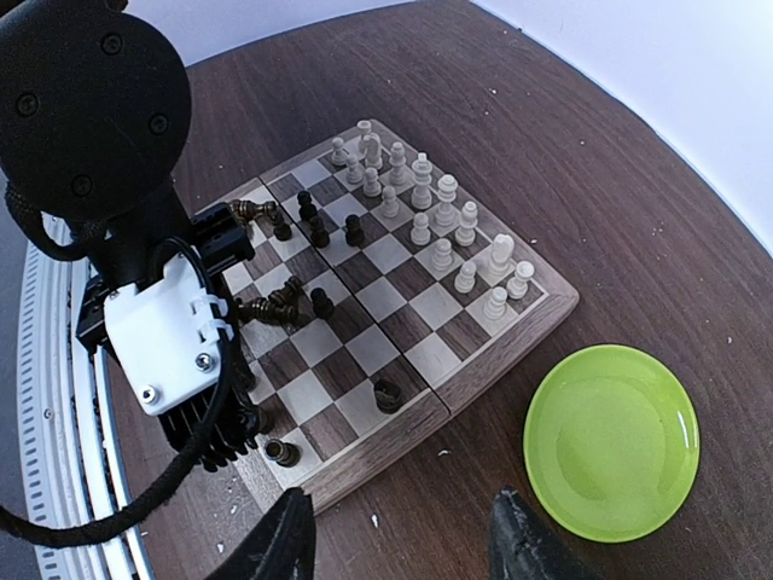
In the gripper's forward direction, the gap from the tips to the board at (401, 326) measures 7.8in.
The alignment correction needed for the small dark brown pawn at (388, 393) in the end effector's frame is 0.2in left and 2.9in down.
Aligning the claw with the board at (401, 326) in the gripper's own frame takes 0.2in right and 2.3in down.
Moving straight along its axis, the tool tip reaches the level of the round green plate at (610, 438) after 5.3in.
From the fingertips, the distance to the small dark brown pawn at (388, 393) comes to 6.2in.
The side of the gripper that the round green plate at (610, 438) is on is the right.
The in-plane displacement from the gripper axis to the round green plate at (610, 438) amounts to 6.4in right and 4.8in down.
